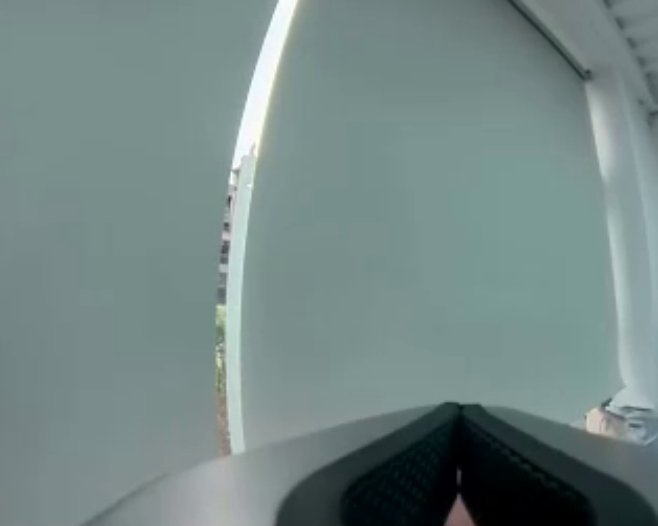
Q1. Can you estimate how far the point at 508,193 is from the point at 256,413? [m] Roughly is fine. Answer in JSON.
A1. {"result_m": 0.90}

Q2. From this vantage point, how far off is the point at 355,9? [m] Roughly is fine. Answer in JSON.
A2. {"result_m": 0.70}

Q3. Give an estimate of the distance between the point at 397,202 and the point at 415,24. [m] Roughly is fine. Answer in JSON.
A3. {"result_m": 0.58}

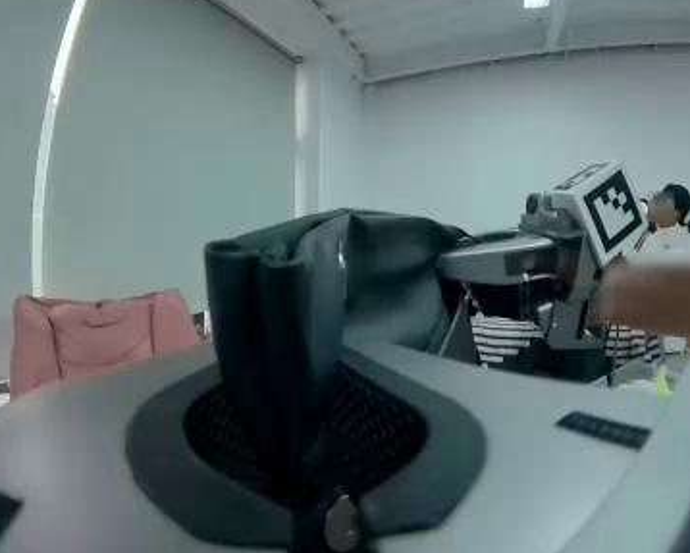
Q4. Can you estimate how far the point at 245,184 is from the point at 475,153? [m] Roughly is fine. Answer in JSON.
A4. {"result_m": 2.19}

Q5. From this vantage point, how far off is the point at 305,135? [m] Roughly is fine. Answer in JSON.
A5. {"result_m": 2.08}

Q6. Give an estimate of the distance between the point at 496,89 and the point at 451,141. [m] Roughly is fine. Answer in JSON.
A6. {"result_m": 0.70}

